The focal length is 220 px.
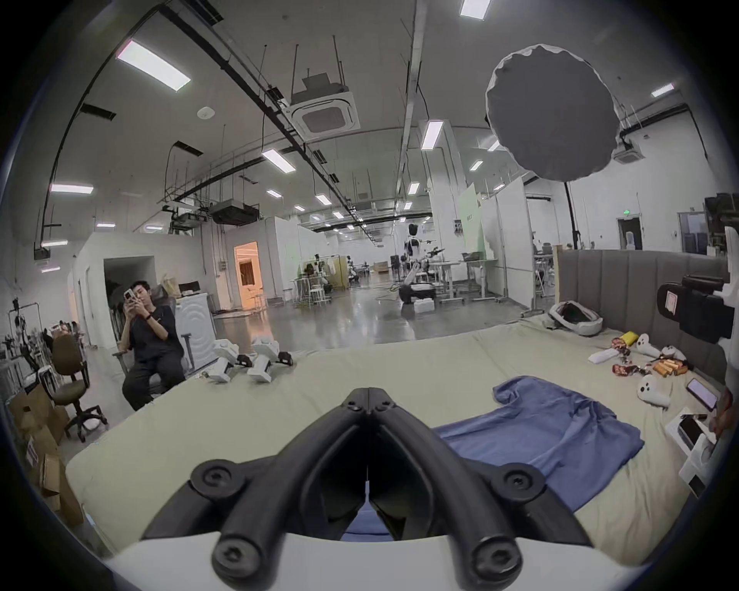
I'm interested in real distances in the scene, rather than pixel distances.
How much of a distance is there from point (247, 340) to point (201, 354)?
1458 mm

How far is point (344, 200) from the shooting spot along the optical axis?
24.397ft

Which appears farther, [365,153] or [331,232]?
[331,232]

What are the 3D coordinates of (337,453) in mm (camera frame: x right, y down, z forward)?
(-12, 58, 67)

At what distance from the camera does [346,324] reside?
356.1 cm

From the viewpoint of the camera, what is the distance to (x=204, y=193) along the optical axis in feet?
17.380

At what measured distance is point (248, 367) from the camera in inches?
36.12

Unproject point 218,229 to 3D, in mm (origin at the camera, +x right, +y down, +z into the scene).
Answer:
(-5236, -2345, 6239)

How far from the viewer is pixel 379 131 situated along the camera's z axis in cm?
521.2

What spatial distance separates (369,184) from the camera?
7437 mm

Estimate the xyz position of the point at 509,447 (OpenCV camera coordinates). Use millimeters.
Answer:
(281, 304, 311)

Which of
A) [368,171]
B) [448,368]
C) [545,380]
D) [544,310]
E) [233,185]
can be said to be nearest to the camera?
[545,380]

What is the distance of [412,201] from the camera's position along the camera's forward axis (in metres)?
7.174

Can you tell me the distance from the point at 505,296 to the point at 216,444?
156.90 inches

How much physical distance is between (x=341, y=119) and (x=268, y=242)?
16.417ft

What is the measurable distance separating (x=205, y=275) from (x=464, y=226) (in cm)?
776.5

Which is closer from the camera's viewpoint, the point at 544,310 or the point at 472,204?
the point at 544,310

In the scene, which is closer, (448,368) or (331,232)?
(448,368)

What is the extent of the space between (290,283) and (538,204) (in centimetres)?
959.7

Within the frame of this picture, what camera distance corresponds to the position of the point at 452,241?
5.580m

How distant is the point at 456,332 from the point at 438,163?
17.642ft

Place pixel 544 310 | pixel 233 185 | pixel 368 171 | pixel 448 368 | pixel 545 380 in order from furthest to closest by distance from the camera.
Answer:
pixel 368 171 → pixel 233 185 → pixel 544 310 → pixel 448 368 → pixel 545 380

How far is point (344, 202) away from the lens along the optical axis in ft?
24.296
